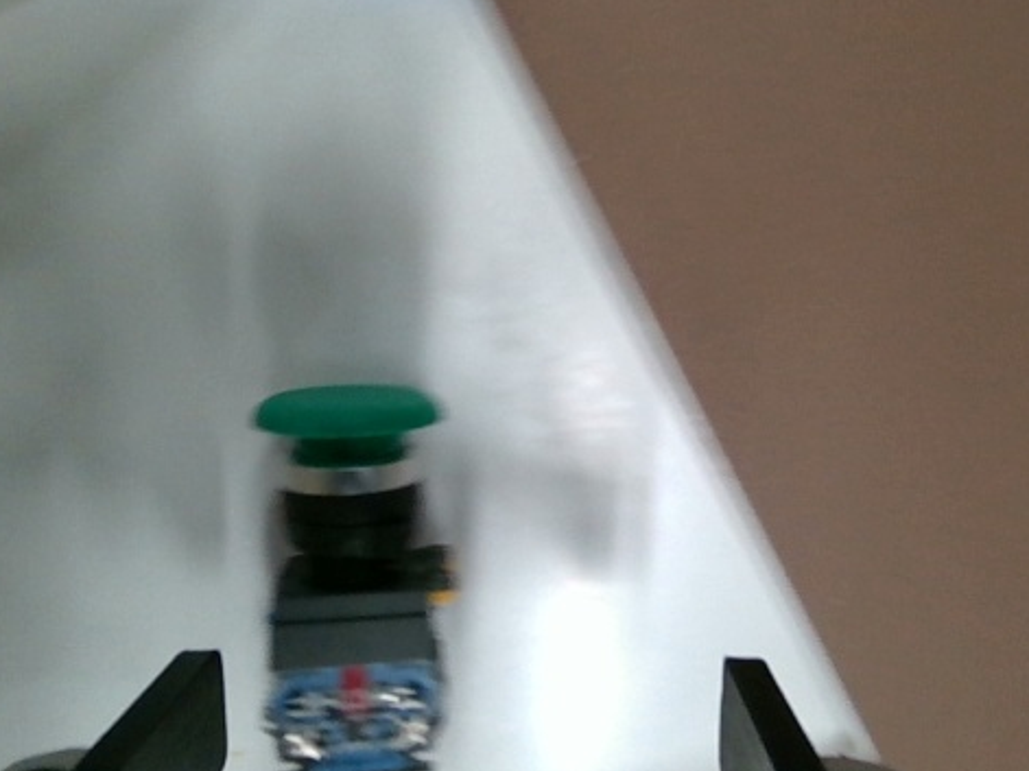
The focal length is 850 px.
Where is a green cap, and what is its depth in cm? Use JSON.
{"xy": [344, 426], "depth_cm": 19.3}
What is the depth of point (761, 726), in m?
0.123
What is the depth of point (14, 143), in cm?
19.2
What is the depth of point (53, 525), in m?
0.205
